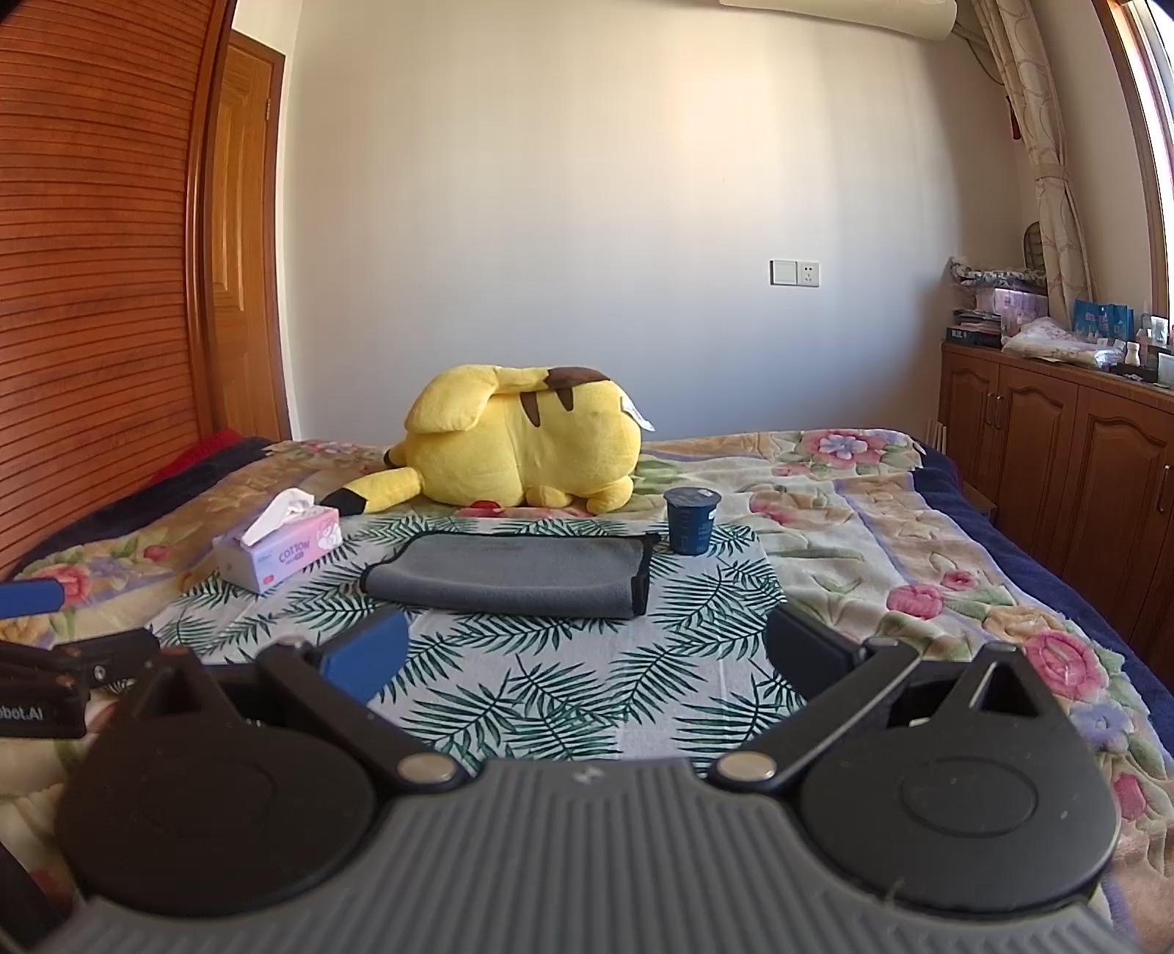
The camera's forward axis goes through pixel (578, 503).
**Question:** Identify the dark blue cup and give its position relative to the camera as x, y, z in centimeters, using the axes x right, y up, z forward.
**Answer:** 11.7, -2.8, 61.9

